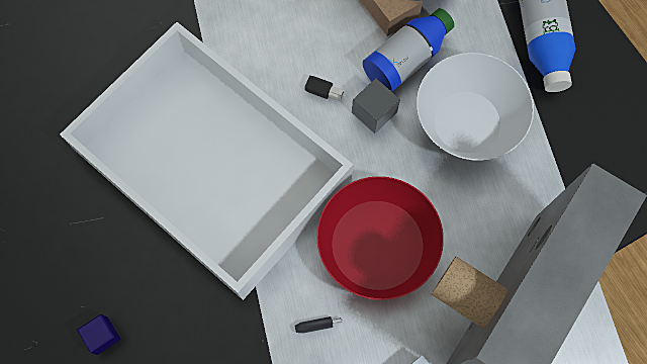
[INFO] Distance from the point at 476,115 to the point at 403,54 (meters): 0.114
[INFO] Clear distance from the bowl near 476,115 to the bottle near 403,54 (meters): 0.026
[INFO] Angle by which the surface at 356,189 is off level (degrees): 71
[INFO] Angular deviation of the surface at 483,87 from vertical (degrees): 31
